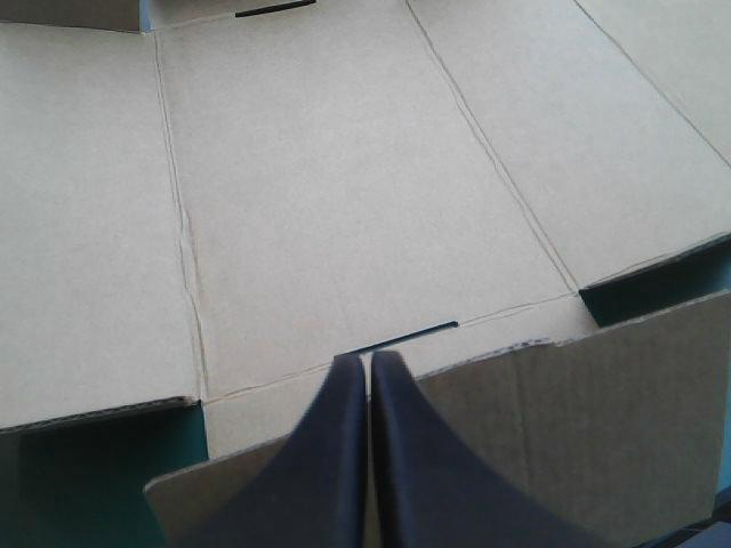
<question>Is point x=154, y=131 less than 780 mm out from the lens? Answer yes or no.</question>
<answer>yes</answer>
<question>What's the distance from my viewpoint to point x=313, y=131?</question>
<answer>Approximately 344 mm.</answer>
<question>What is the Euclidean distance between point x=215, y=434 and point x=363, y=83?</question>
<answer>Just about 233 mm.</answer>
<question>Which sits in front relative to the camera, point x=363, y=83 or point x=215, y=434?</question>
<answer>That's point x=215, y=434.</answer>
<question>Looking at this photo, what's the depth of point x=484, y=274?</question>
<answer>Around 281 mm.</answer>
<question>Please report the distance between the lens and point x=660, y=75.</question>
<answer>Approximately 359 mm.</answer>
